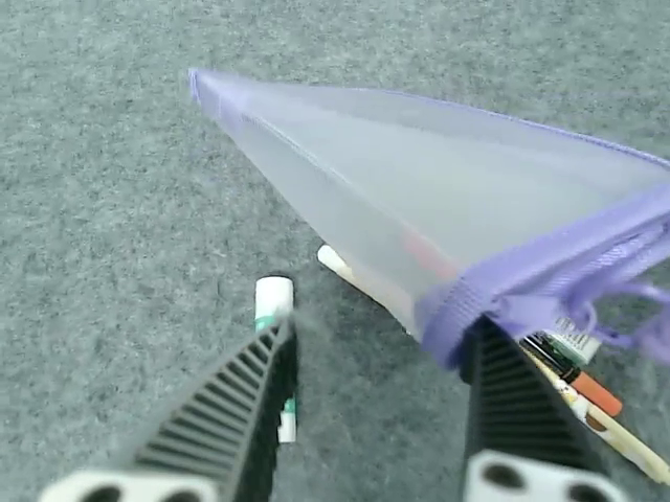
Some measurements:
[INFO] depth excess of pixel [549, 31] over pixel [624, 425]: 11 centimetres
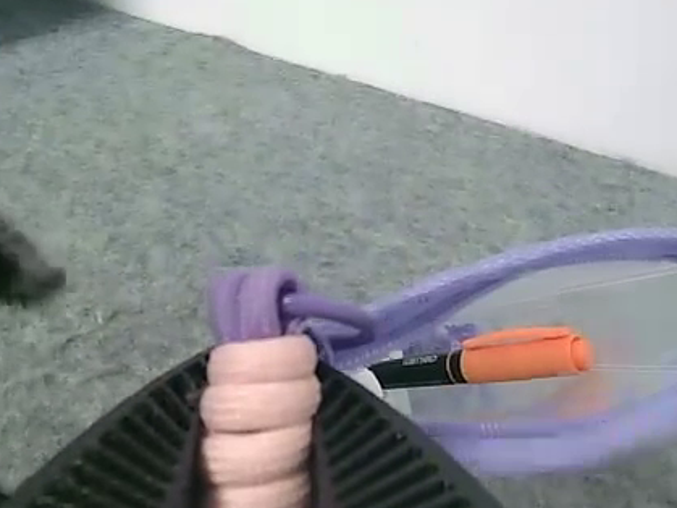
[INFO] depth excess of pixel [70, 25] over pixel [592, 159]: 8 centimetres
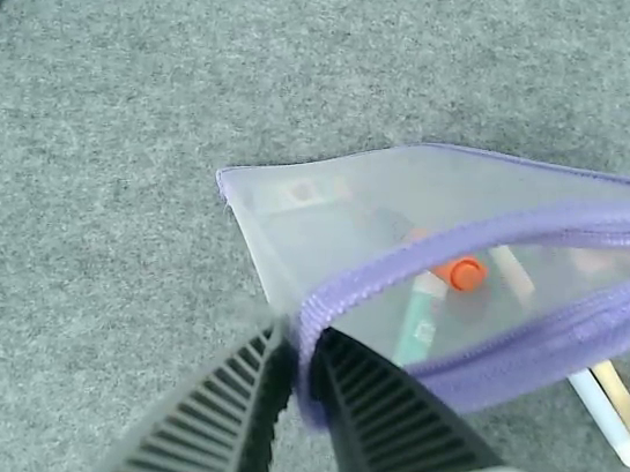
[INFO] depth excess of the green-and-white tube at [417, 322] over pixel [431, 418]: 19 centimetres
